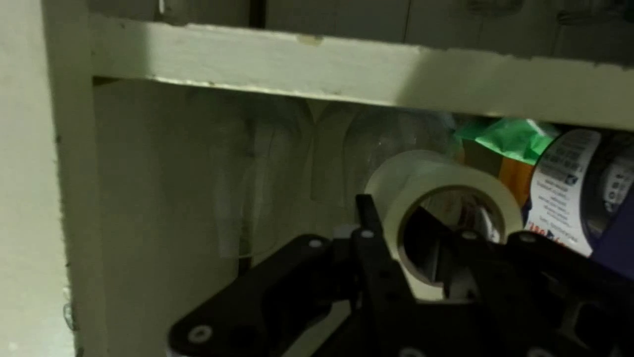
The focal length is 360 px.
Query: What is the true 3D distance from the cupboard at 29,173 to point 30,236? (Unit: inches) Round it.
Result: 1 inch
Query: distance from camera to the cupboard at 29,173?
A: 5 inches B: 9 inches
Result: A: 5 inches
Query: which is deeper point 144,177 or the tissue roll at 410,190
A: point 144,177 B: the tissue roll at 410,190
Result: A: point 144,177
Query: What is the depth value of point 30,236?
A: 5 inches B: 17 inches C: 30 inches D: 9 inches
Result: A: 5 inches
